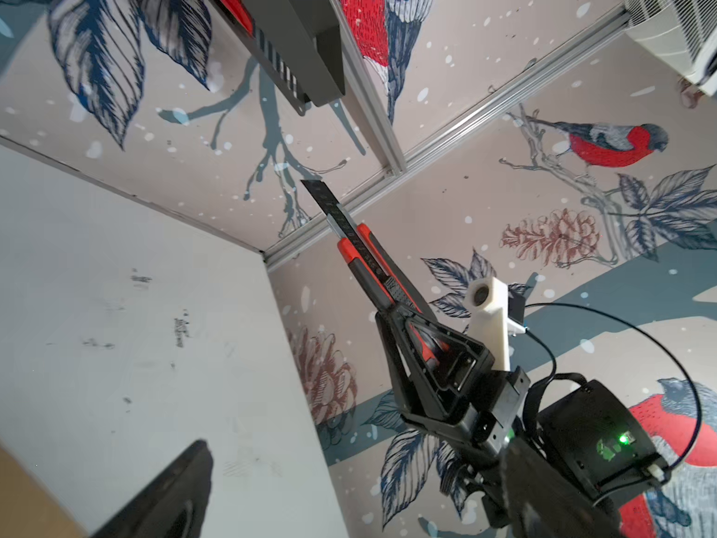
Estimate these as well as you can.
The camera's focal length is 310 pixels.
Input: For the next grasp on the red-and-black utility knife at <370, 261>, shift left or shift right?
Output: right
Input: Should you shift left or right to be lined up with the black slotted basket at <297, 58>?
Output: left
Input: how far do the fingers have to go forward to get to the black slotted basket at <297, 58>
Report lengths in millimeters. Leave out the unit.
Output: 313
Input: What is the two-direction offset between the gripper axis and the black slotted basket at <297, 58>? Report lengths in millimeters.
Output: 54 to the left and 126 up
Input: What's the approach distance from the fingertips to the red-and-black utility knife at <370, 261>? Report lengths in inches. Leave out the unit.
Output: 6.3
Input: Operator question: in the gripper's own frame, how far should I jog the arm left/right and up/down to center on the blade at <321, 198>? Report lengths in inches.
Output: 0.9 to the left and 1.1 up
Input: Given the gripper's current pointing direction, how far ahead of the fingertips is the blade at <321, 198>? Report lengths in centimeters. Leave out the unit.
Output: 17.7
